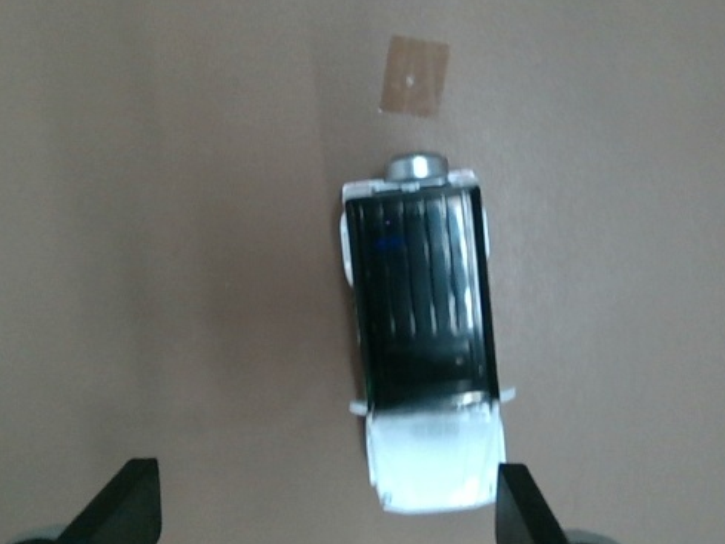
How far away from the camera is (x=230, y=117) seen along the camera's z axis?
22.6cm

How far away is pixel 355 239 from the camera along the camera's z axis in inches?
7.50

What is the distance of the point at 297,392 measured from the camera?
0.236 metres

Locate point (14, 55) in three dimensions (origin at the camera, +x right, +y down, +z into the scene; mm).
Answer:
(-138, -86, 227)

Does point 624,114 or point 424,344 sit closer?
point 424,344

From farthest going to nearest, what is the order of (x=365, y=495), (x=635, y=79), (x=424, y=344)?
(x=365, y=495), (x=635, y=79), (x=424, y=344)

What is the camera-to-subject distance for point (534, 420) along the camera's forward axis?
23.4 cm

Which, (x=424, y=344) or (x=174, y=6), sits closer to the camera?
(x=424, y=344)

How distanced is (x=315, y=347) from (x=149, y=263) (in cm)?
7.5

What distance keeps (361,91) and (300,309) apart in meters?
0.089

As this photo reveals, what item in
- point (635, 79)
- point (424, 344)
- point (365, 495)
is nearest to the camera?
point (424, 344)

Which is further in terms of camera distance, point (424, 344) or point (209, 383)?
point (209, 383)

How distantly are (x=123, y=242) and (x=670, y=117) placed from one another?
22.2 centimetres

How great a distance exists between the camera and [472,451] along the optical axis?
204mm

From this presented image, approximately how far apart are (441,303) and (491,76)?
0.311 ft

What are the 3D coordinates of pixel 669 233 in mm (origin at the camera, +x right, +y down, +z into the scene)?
(122, -15, 224)

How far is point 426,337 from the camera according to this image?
19.2 centimetres

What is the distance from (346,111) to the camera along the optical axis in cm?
22.4

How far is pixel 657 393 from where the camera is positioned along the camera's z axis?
0.231m

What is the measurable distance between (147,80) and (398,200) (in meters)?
0.116

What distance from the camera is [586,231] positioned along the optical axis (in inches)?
8.88

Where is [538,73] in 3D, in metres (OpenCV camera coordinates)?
(0.068, -0.077, 0.220)

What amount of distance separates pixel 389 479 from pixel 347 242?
3.46 inches
